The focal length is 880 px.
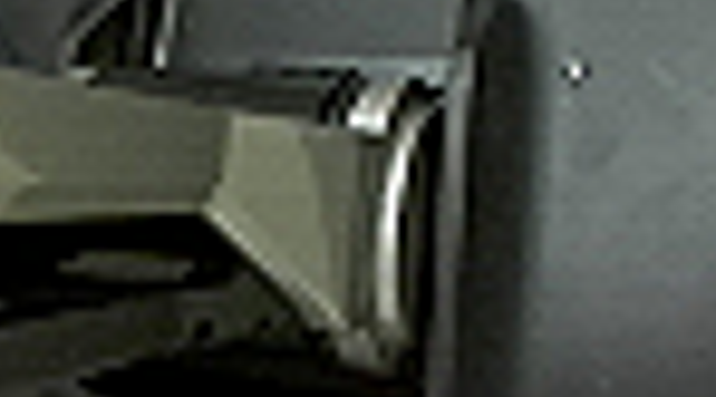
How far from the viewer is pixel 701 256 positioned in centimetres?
36.8

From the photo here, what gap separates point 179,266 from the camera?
0.28 m

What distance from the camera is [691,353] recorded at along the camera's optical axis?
0.37 m

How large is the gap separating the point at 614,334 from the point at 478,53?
135 millimetres

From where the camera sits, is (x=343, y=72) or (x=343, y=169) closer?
(x=343, y=169)

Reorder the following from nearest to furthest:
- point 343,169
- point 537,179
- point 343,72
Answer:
point 343,169
point 343,72
point 537,179

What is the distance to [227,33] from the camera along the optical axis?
473 millimetres

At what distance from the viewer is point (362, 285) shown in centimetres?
32.7

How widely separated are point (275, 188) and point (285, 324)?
0.193 ft

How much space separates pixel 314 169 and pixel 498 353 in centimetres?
13.7

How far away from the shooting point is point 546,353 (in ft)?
1.25

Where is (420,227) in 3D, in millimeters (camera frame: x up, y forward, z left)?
(-11, 348, -25)

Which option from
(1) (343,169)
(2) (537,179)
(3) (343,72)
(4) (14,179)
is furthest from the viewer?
(2) (537,179)

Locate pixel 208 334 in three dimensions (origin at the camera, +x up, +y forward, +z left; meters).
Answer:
(-0.042, 0.275, 0.046)

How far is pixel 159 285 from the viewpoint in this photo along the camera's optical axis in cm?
26.8

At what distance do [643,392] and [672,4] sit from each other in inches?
6.56

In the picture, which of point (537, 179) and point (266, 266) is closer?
point (266, 266)

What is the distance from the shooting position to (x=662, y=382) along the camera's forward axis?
14.59 inches

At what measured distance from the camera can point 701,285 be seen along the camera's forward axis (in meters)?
0.37

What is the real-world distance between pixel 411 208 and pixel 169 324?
4.42 inches

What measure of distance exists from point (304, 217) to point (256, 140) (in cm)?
4.0

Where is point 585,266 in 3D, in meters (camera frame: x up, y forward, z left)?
(-0.029, 0.378, -0.098)
